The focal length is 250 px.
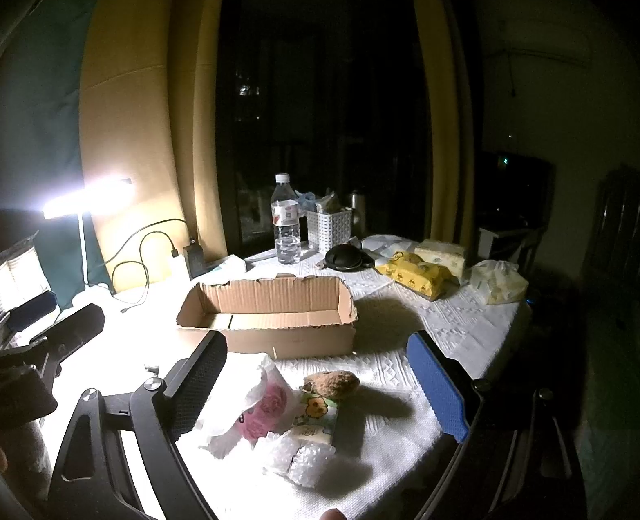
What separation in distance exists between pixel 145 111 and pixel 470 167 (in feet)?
3.492

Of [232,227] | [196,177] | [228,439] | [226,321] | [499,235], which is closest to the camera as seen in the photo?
[228,439]

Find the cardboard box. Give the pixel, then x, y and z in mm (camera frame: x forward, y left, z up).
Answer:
[275,318], at (432, 79, -103)

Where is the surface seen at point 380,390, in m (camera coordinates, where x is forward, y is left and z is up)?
(0.292, -0.079, -0.170)

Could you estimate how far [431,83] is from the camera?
700 mm

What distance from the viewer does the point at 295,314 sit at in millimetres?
442

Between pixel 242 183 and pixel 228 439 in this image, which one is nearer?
pixel 228 439

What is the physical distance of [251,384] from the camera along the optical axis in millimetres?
213

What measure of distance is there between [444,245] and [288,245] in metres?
0.380

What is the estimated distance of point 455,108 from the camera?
2.321 ft

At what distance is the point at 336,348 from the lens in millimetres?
343

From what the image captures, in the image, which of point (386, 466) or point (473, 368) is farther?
point (473, 368)

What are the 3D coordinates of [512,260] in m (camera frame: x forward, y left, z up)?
(1.226, -1.195, 0.002)

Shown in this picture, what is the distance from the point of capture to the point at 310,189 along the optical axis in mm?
743

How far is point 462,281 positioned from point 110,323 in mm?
768

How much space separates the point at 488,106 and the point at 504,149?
38.9cm

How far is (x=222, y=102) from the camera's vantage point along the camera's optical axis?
0.493m

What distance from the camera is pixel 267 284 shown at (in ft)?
1.396
